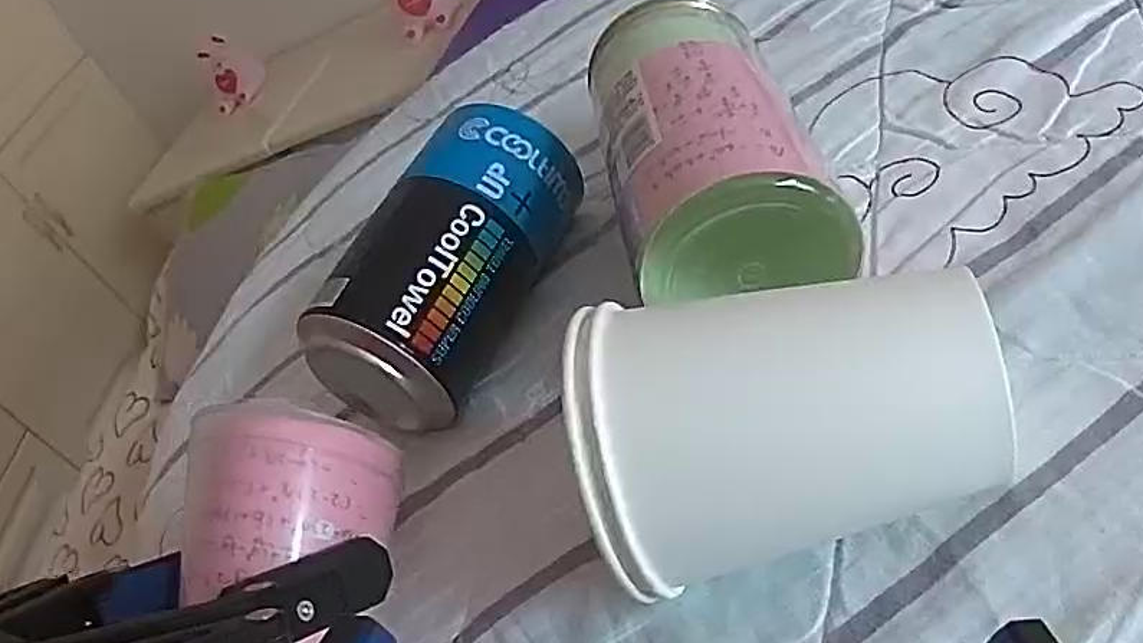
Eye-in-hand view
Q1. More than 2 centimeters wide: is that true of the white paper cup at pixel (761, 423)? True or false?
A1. True.

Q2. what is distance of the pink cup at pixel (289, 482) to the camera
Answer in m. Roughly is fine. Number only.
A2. 0.22

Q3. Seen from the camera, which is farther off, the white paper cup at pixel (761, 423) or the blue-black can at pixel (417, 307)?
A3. blue-black can

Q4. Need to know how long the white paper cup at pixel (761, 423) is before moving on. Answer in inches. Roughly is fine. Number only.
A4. 4

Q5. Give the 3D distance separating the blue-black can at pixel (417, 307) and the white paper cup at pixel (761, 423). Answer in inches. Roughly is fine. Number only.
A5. 6

